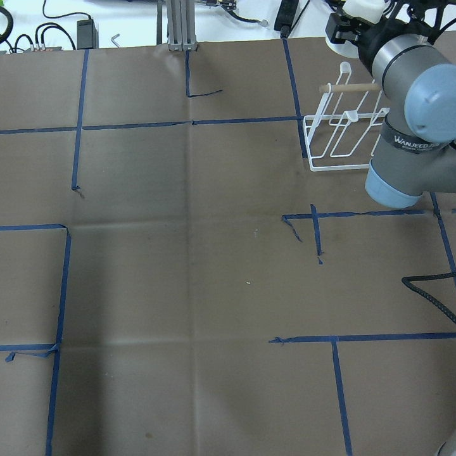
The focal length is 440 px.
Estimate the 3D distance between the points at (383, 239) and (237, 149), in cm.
34.1
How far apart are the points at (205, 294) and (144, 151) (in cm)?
34.3
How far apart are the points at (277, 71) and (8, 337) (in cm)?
80.8
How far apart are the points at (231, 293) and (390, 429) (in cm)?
33.5
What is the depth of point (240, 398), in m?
0.741
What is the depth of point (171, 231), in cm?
87.4
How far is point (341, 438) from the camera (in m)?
0.714
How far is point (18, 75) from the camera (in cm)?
107.6
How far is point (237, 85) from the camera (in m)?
1.023
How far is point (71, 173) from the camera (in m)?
0.945
